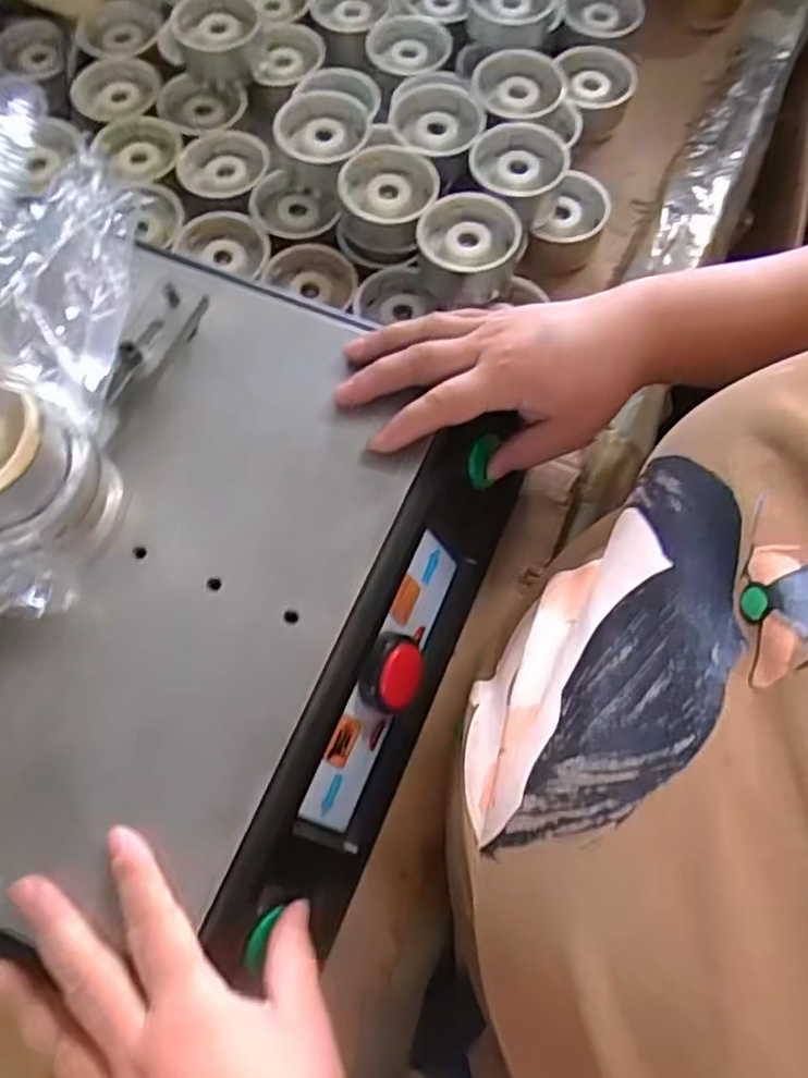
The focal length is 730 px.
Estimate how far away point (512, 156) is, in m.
0.492
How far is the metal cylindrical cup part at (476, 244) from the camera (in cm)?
50.6
